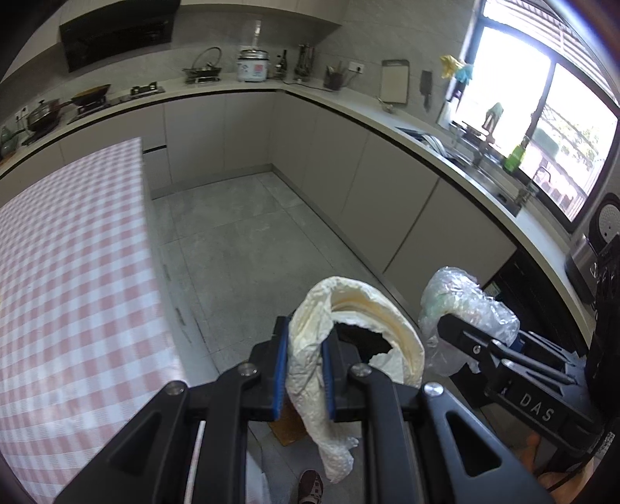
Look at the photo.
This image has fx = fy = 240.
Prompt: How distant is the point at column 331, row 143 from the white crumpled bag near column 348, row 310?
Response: About 137.5 centimeters.

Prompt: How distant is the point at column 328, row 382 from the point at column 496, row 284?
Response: About 101.2 centimeters.

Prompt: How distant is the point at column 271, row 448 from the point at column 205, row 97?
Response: About 197.5 centimeters.

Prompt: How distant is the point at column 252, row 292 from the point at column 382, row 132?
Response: About 103.2 centimeters.

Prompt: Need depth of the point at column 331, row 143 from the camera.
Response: Estimated at 126.4 centimeters.

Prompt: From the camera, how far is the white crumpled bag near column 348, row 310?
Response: Roughly 11.5 centimeters.

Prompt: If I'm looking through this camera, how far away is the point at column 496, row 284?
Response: 71.7 centimeters, roughly.

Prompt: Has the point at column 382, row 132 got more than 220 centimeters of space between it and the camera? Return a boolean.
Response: False

